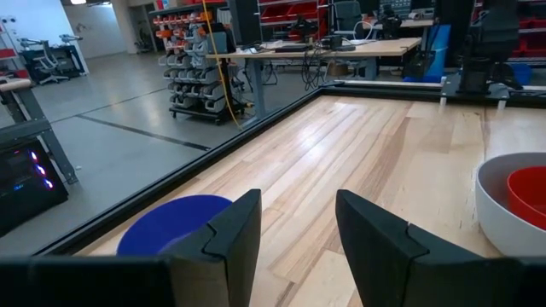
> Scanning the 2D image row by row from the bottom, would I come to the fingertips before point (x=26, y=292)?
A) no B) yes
A) no
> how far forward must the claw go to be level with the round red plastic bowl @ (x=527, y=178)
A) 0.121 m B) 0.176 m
B) 0.176 m
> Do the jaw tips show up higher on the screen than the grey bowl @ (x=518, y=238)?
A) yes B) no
A) yes
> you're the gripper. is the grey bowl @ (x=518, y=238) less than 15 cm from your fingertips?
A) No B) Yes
A) No
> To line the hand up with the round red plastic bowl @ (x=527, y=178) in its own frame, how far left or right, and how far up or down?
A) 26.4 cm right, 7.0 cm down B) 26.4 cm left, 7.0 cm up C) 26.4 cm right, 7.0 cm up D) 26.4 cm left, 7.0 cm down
A) 26.4 cm right, 7.0 cm down
